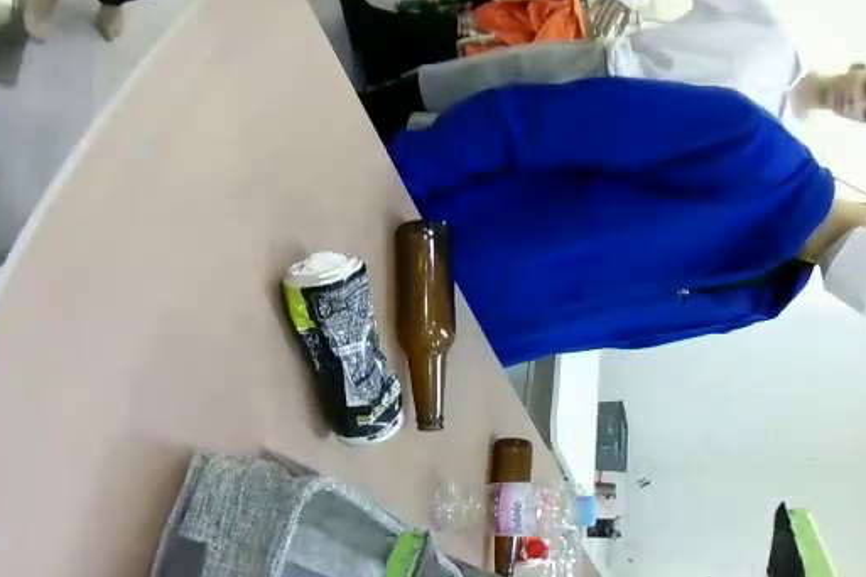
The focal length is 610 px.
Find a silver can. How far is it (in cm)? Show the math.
Location: (345, 350)
Endpoints: (315, 254), (369, 440)
Span in the image = sqrt((369 - 315)**2 + (440 - 254)**2) = 194 px
Actual span ~ 13.5 cm
Depth = focal length * actual span / span in the image = 610 * 13.5 / 194 = 42.4 cm
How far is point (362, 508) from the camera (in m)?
0.321
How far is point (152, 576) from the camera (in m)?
0.259
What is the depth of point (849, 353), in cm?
272.5
